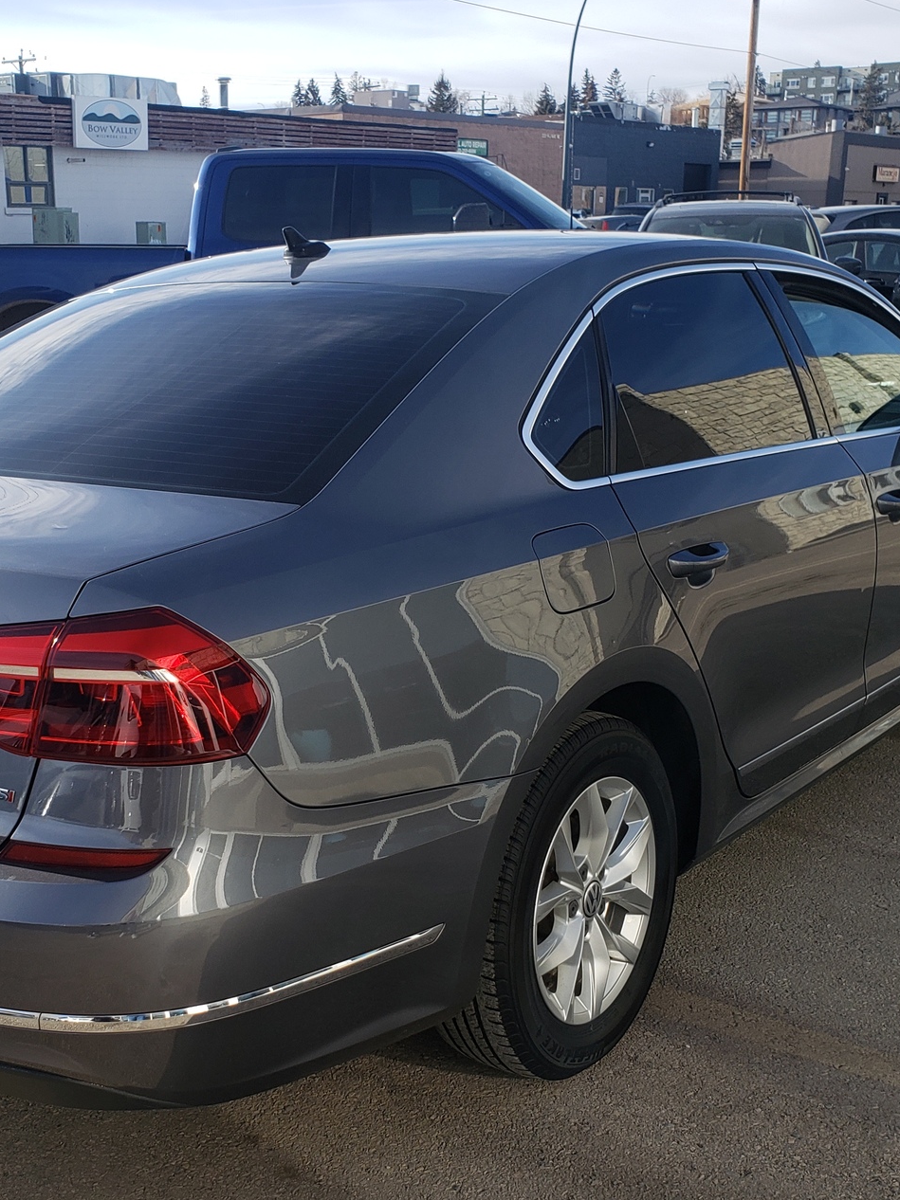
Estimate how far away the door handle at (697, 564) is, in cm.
265.6
